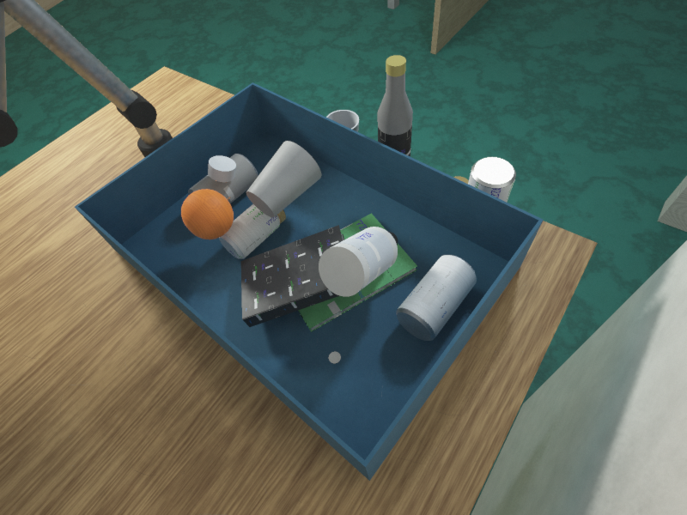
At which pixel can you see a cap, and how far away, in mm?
(221, 168), 723 mm

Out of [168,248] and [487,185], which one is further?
[168,248]

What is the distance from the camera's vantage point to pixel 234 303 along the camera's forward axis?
680mm

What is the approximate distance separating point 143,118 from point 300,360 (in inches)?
22.77

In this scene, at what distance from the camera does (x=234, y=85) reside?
97.71 inches

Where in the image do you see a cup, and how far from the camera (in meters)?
[283, 178], 0.661 meters

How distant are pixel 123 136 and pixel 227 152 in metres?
0.295

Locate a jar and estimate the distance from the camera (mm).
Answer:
(250,231), 696 mm

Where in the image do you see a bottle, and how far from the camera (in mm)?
[357,260], 518 mm

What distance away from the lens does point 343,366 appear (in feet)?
1.984

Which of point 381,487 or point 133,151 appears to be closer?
point 381,487

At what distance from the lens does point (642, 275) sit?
1549mm

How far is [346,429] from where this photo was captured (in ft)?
1.823

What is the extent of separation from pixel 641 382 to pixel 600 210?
1478mm

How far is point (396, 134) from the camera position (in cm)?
70.8

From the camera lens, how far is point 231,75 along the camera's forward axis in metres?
2.547

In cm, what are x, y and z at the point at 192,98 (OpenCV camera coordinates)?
(-37.1, -39.2, 102.1)

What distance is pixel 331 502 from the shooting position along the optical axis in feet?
1.680

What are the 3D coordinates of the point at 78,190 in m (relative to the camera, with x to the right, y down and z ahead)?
(-0.556, -0.141, 0.871)

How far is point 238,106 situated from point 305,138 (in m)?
0.145

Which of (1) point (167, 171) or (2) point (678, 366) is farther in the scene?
(1) point (167, 171)
